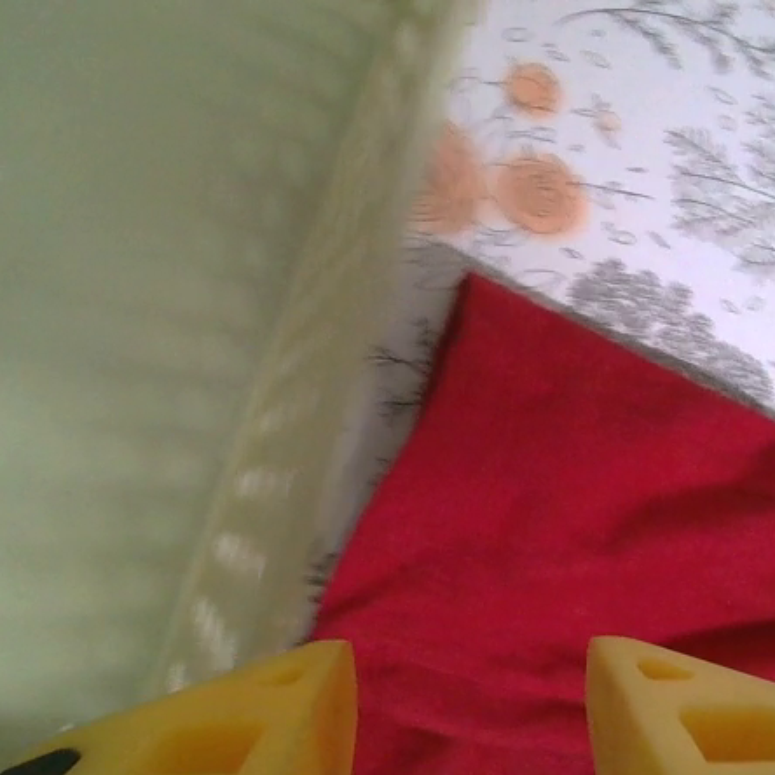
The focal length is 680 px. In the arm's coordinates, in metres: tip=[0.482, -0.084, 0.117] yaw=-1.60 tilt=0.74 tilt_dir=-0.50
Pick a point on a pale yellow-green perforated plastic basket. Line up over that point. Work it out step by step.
Pale yellow-green perforated plastic basket: pixel (152, 192)
Spot straight below the gripper: (336, 617)
Error right in the picture ≈ -0.051 m
Error up in the picture ≈ 0.112 m
Picture right, in the arm's axes = (cos(yaw), sin(yaw)) = (cos(-1.60), sin(-1.60)) = (-0.029, -1.000)
Picture up, in the arm's axes = (-sin(yaw), cos(yaw)) = (1.000, -0.029)
Move = error right × picture right + error up × picture up = -0.051 × (-0.029, -1.000) + 0.112 × (1.000, -0.029) = (0.113, 0.048) m
New position = tip + move = (0.482, -0.084) + (0.113, 0.048) = (0.595, -0.036) m
Length of the move = √(0.113² + 0.048²) = 0.123 m
Lined up before moving (within 0.02 m)? 0.123 ≥ 0.02, so no
